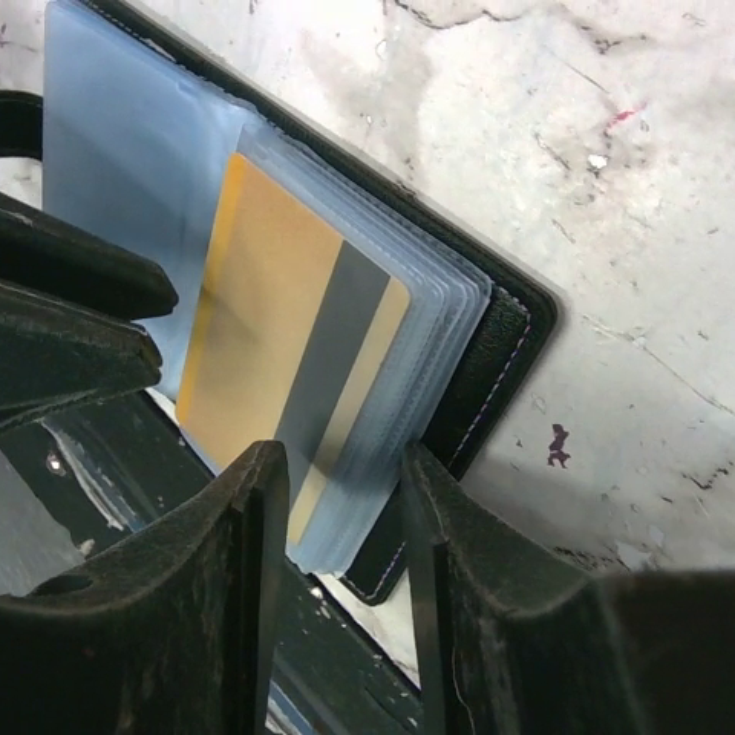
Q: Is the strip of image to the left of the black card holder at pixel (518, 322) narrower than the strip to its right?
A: no
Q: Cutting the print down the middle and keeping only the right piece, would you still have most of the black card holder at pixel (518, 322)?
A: yes
